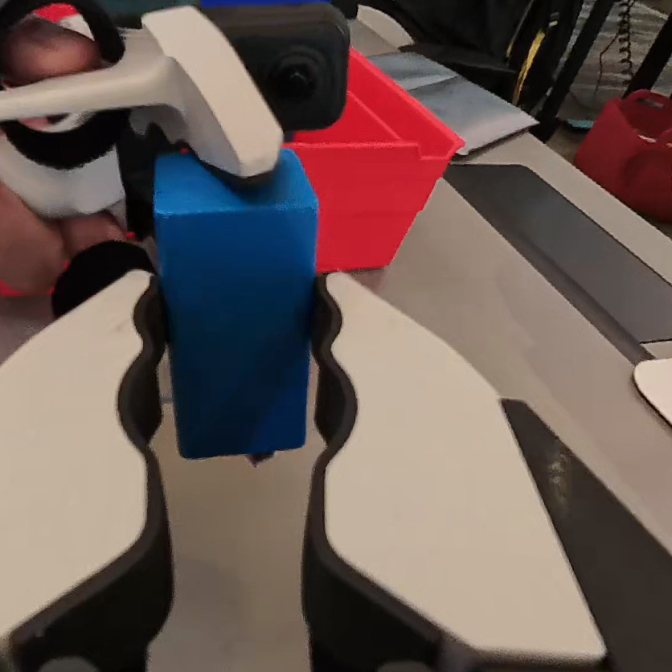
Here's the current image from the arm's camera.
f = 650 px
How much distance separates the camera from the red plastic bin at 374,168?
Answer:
approx. 39 cm
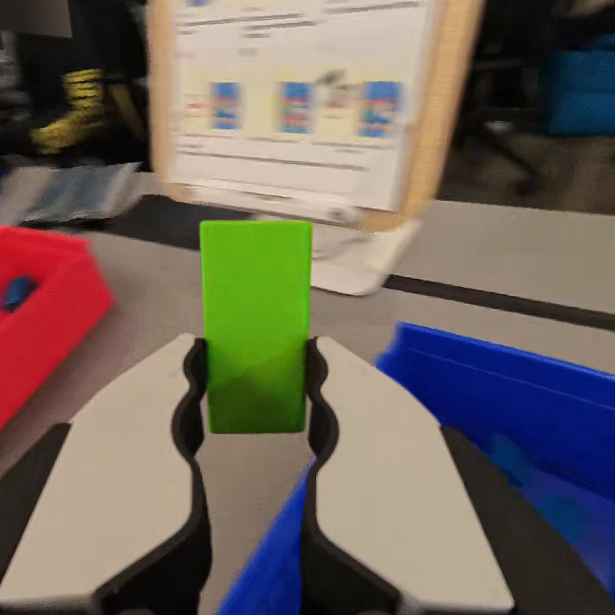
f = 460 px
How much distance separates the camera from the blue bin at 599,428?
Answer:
approx. 35 cm
